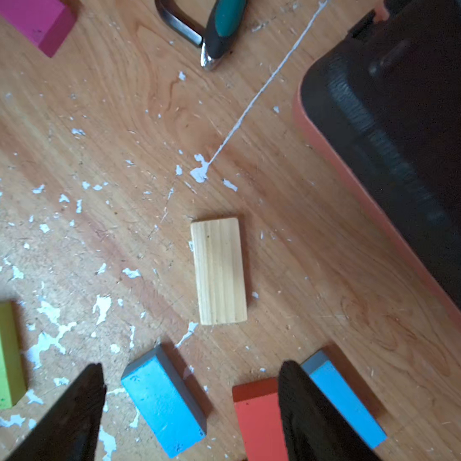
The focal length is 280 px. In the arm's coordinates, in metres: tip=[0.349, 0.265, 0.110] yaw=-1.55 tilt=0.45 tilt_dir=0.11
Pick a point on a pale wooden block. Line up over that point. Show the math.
Pale wooden block: at (217, 272)
Going straight down, the gripper lands at: (200, 302)
Error right in the image ≈ 0.010 m
Error up in the image ≈ 0.018 m
Image right, in the arm's axes = (cos(yaw), sin(yaw)) = (cos(-1.55), sin(-1.55)) = (0.021, -1.000)
Image up, in the arm's axes = (-sin(yaw), cos(yaw)) = (1.000, 0.021)
Move = error right × image right + error up × image up = 0.010 × (0.021, -1.000) + 0.018 × (1.000, 0.021) = (0.018, -0.010) m
Goal = tip + move = (0.349, 0.265) + (0.018, -0.010) = (0.367, 0.255) m
Distance to move = √(0.018² + (-0.010)²) = 0.021 m
Lined up already (within 0.02 m)? 0.021 ≥ 0.02, so no
